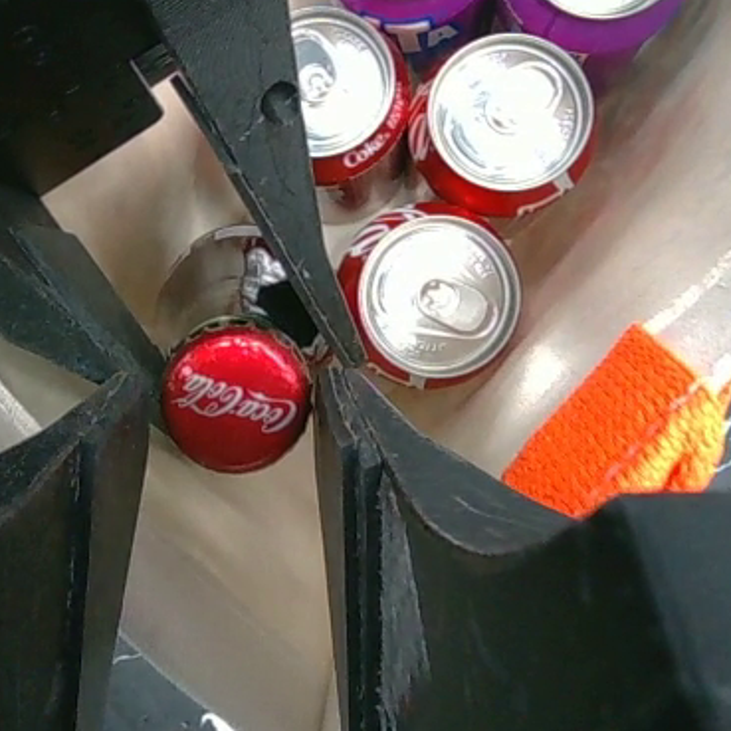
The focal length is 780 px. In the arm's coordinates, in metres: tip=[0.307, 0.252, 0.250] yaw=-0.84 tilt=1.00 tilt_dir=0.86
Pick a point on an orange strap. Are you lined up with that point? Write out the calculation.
Orange strap: pixel (640, 426)
Spot straight below the gripper: (232, 382)
Error right in the picture ≈ 0.071 m
Error up in the picture ≈ -0.008 m
Picture right, in the arm's axes = (cos(yaw), sin(yaw)) = (cos(-0.84), sin(-0.84)) = (0.667, -0.745)
Picture up, in the arm's axes = (-sin(yaw), cos(yaw)) = (0.745, 0.667)
Move = error right × picture right + error up × picture up = 0.071 × (0.667, -0.745) + (-0.008) × (0.745, 0.667) = (0.041, -0.058) m
Goal = tip + move = (0.307, 0.252) + (0.041, -0.058) = (0.348, 0.194) m
Length of the move = √(0.041² + (-0.058)²) = 0.071 m
Lined up (within 0.02 m)? 0.071 ≥ 0.02, so no
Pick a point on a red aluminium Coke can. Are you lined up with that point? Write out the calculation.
Red aluminium Coke can: pixel (504, 117)
Spot straight below the gripper: (232, 382)
Error right in the picture ≈ 0.067 m
Error up in the picture ≈ 0.087 m
Picture right, in the arm's axes = (cos(yaw), sin(yaw)) = (cos(-0.84), sin(-0.84)) = (0.667, -0.745)
Picture up, in the arm's axes = (-sin(yaw), cos(yaw)) = (0.745, 0.667)
Move = error right × picture right + error up × picture up = 0.067 × (0.667, -0.745) + 0.087 × (0.745, 0.667) = (0.110, 0.008) m
Goal = tip + move = (0.307, 0.252) + (0.110, 0.008) = (0.417, 0.260) m
Length of the move = √(0.110² + 0.008²) = 0.110 m
Lined up (within 0.02 m)? 0.110 ≥ 0.02, so no
